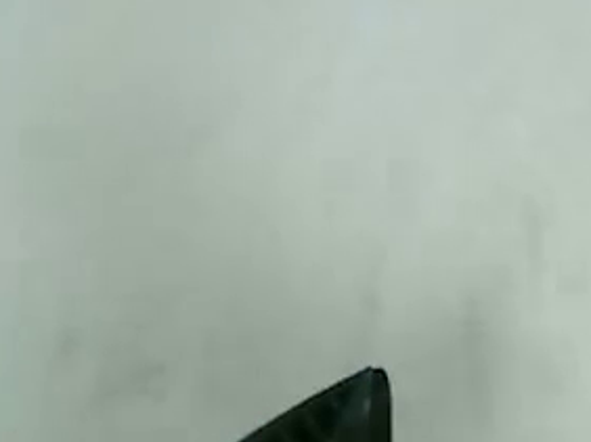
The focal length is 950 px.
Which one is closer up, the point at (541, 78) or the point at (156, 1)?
the point at (541, 78)
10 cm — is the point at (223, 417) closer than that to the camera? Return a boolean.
false
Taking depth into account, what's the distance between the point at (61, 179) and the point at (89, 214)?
1.3 cm
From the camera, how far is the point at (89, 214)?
25.0 cm
